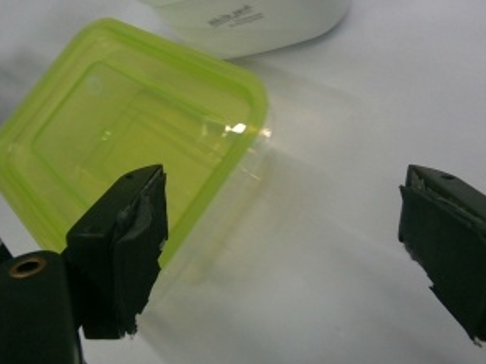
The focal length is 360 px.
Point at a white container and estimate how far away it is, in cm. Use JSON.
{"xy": [238, 14], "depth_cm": 18.0}
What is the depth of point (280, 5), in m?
0.17
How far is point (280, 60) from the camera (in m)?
0.21
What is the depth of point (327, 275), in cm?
15.4
